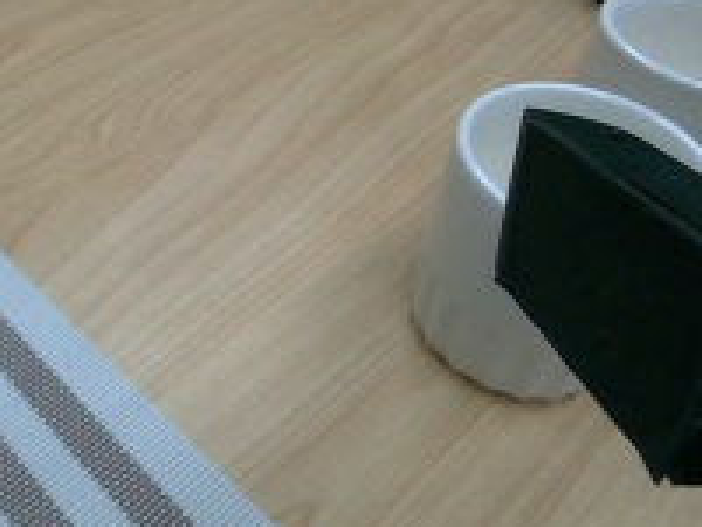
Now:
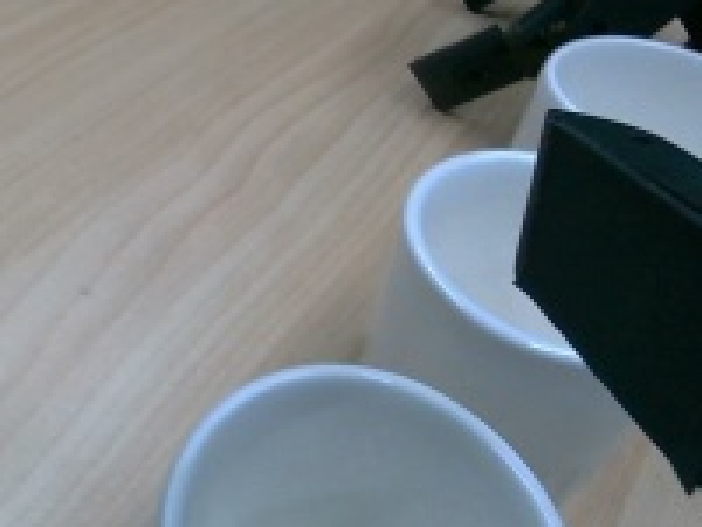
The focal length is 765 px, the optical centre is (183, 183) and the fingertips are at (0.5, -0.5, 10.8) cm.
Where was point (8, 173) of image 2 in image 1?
[249, 27]
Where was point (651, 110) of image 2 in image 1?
out of view
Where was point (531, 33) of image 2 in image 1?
out of view
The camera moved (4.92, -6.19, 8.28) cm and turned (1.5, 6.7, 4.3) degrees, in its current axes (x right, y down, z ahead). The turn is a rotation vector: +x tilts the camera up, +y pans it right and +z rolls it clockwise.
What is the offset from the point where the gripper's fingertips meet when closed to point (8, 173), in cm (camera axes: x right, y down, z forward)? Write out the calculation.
Match in image 1: (249, 27)
Lens distortion: small
With the camera's turn undone = (249, 27) rotated by (-1.5, -6.7, -4.3) degrees = (148, 47)
Disparity in x = 148 - 8 = 140 px
Pixels from centre = 148 - 183 = -35 px
Depth = (focal length × move right - pixels from centre × move ahead) / disparity = (765 × 4.92 - (-35) × 8.28) / 140 = (3763.8 - (-289.8)) / 140 = 4053.6 / 140 = 29.0 cm
Right of the camera = (x - centre x) × depth / focal length = (8 - 183) × 29.0 / 765 = -6.6 cm
Down from the camera = (y - centre y) × depth / focal length = (173 - 183) × 29.0 / 765 = -0.4 cm
Offset = (right, down, depth) - fingertips = (-6.6, -0.4, 29.0) - (0.5, -0.5, 10.8) = (-7.1, 0.1, 18.2) cm
Between the fingers? no
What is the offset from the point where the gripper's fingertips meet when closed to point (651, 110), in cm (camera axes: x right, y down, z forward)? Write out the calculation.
Match in image 1: out of view, so can't triangulate
Depth by eye ≈ 23.1 cm
Right of the camera ≈ 14.3 cm
Down from the camera ≈ -2.2 cm
Offset = (right, down, depth) - fingertips = (14.3, -2.2, 23.1) - (0.5, -0.5, 10.8) = (13.8, -1.7, 12.3) cm
Between the fingers? no
